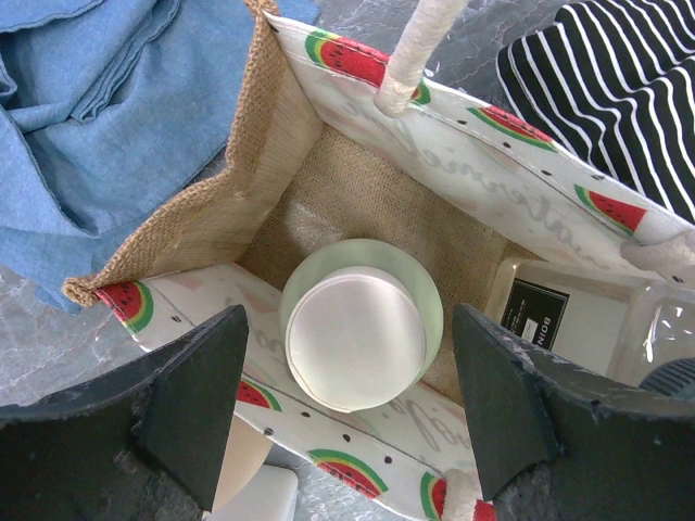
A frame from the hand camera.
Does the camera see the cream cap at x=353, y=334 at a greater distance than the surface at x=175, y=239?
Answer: No
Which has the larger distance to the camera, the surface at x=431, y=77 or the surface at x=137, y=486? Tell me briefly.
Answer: Looks like the surface at x=431, y=77.
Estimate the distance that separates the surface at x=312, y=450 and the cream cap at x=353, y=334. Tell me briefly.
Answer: Approximately 4.7 cm.
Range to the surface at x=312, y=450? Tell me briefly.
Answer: Approximately 15.0 cm.
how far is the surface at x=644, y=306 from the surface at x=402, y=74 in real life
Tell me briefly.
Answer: Looks like 10.5 cm.
